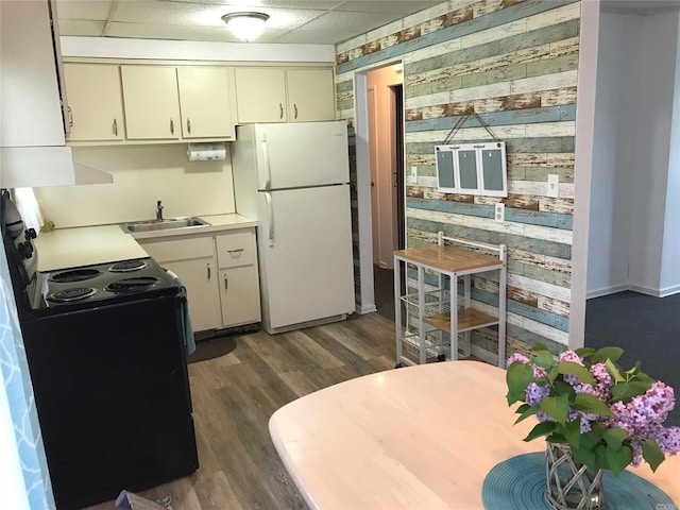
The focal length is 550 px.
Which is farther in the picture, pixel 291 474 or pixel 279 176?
pixel 279 176

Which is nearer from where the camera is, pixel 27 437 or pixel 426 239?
pixel 27 437

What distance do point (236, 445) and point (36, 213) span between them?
2235mm

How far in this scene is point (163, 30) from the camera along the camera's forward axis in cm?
373

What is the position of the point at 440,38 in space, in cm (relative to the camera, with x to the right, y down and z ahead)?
(63, -135, 343)

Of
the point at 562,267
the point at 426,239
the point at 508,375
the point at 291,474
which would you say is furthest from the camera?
the point at 426,239

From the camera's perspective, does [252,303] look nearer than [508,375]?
No

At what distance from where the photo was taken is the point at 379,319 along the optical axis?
460 cm

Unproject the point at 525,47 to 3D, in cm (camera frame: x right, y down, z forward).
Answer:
(96, -108, 284)

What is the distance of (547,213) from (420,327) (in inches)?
39.4

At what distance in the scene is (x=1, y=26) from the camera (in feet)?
5.38

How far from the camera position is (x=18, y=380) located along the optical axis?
131 centimetres

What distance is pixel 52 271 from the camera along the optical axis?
279 centimetres

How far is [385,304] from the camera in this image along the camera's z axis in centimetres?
496

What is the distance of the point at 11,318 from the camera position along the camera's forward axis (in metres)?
1.32

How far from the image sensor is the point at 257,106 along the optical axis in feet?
14.5

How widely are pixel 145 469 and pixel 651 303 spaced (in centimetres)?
423

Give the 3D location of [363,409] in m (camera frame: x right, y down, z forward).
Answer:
(0.06, 0.42, 1.47)

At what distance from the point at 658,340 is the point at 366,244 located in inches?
89.5

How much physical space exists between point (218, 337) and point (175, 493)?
1978 millimetres

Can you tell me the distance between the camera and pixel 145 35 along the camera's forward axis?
12.6 feet

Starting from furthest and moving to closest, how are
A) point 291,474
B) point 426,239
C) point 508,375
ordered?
point 426,239, point 291,474, point 508,375

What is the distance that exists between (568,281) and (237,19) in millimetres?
2411
